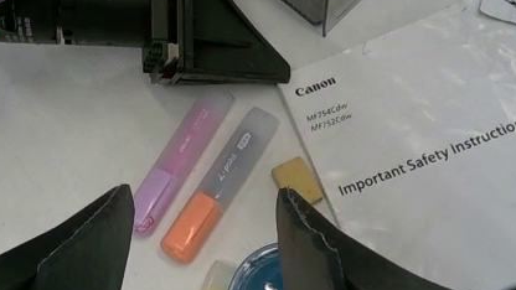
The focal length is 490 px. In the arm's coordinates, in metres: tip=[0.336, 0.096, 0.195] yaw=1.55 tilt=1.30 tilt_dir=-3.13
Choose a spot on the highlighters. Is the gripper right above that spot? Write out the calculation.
Highlighters: at (217, 180)
Spot straight below the gripper: (238, 282)
Offset right in the picture ≈ -0.013 m
Offset up in the picture ≈ 0.067 m
Picture right, in the arm's axes = (cos(yaw), sin(yaw)) = (cos(1.55), sin(1.55)) = (0.021, 1.000)
Picture up, in the arm's axes = (-sin(yaw), cos(yaw)) = (-1.000, 0.021)
Move = offset right × picture right + offset up × picture up = -0.013 × (0.021, 1.000) + 0.067 × (-1.000, 0.021) = (-0.067, -0.012) m
Target = tip + move = (0.336, 0.096) + (-0.067, -0.012) = (0.269, 0.084) m
Distance to move = √((-0.067)² + (-0.012)²) = 0.068 m
Lined up (within 0.02 m)? 0.068 ≥ 0.02, so no
